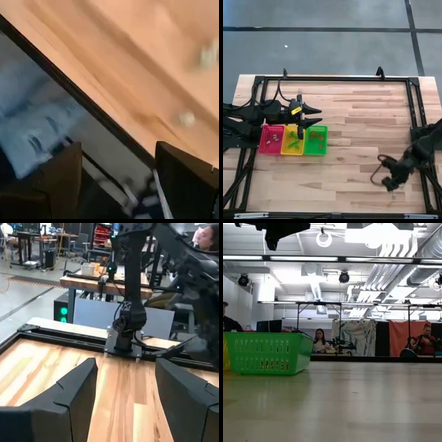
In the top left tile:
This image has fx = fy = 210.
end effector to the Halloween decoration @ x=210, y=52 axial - 63 mm
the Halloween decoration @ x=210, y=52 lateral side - right
